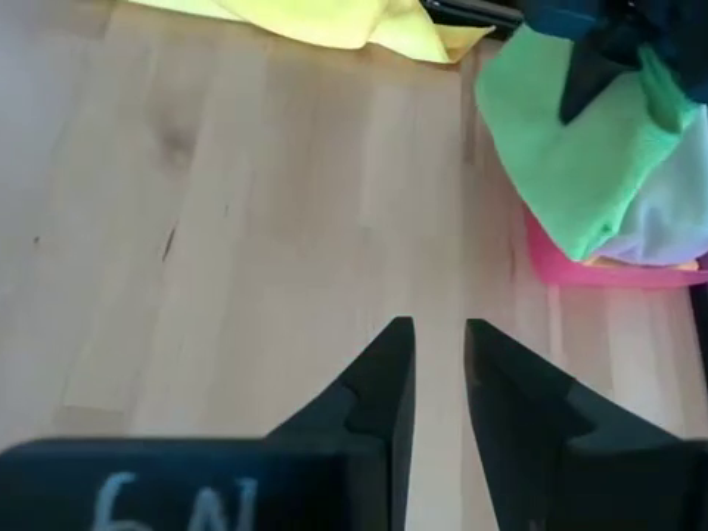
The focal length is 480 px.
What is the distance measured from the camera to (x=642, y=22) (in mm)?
235

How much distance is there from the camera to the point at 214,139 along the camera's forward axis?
41.4 cm

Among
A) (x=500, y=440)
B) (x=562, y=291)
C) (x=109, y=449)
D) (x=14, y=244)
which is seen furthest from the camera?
(x=562, y=291)

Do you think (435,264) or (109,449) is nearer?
(109,449)

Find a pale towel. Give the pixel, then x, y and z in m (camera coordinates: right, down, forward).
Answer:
(680, 199), at (0.289, -0.058, 0.393)

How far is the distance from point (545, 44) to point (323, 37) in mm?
226

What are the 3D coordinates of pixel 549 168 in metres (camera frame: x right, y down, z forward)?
(0.132, -0.065, 0.310)

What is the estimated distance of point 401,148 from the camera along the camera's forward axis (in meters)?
0.44

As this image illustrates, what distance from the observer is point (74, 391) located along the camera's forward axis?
0.34 m

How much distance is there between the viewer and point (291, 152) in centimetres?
42.2

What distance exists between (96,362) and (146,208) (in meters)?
0.12

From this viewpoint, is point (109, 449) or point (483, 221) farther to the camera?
point (483, 221)

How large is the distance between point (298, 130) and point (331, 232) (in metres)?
0.10

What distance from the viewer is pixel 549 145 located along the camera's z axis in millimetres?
309

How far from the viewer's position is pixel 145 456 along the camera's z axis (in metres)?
0.04

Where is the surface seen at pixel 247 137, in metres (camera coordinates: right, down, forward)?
(-0.091, -0.110, 0.419)

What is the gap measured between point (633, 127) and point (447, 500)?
0.28m

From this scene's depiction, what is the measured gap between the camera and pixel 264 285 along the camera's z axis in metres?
0.38
